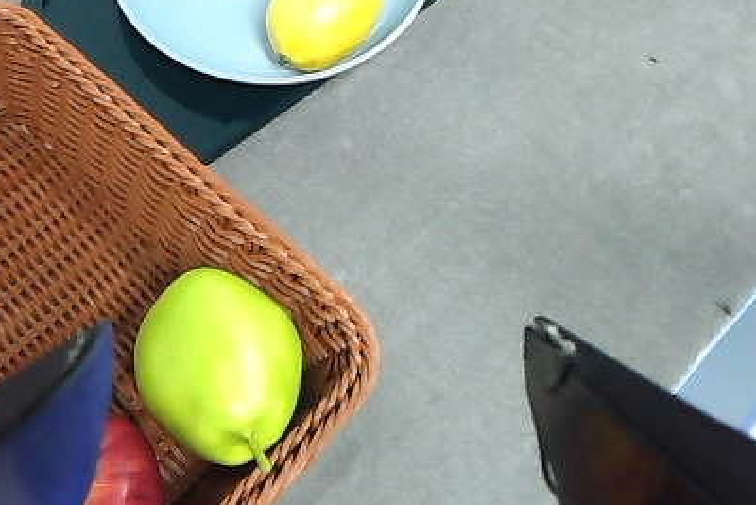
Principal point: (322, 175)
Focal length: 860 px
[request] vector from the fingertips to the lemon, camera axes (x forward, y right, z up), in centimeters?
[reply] 34.3, 0.3, 12.1
